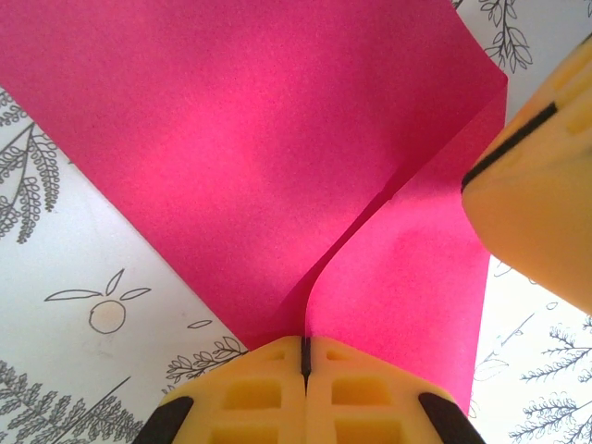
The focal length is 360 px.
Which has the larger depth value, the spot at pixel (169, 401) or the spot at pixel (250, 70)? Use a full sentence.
In terms of distance to the camera, between the spot at pixel (169, 401) and the spot at pixel (250, 70) the larger belongs to the spot at pixel (250, 70).
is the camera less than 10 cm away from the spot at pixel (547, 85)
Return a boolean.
True
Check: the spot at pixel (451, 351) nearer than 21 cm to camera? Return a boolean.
True
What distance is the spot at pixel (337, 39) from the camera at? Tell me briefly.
The spot at pixel (337, 39) sits 8.8 cm from the camera.
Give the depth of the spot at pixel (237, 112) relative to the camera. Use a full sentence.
In camera coordinates, the spot at pixel (237, 112) has a depth of 8.5 cm.
